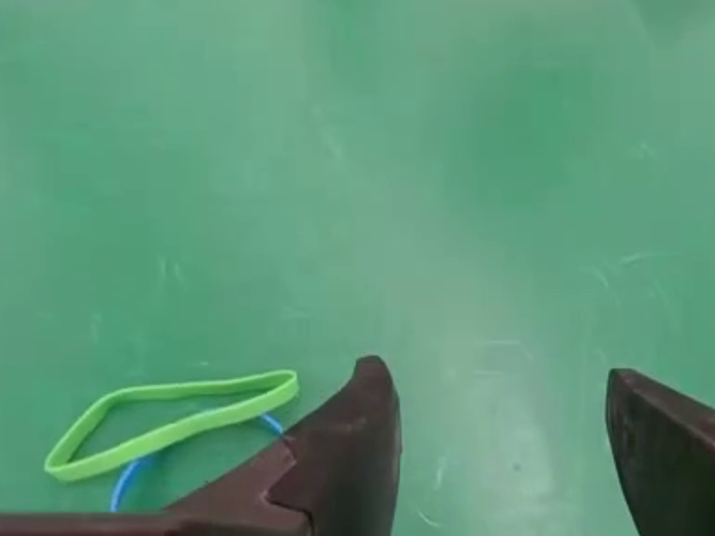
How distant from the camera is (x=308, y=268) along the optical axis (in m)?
0.242

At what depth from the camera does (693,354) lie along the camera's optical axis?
8.57 inches

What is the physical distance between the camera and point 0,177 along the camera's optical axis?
0.871ft

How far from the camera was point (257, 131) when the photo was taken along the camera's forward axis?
0.277m

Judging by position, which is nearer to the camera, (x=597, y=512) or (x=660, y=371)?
(x=597, y=512)

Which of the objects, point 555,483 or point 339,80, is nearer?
point 555,483

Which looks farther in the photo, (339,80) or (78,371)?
(339,80)

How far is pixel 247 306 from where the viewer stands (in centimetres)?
23.4

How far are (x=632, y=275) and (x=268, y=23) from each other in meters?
0.215

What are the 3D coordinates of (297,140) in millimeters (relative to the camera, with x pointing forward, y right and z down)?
(274, -25, -56)

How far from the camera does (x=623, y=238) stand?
9.66 inches

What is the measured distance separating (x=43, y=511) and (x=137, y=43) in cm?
20.8

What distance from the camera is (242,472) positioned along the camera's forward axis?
68 millimetres

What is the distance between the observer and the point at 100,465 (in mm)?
207

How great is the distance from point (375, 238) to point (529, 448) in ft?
0.337

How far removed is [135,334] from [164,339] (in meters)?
0.011

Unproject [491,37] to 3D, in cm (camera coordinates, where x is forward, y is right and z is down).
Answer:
(30.7, 7.0, -12.0)
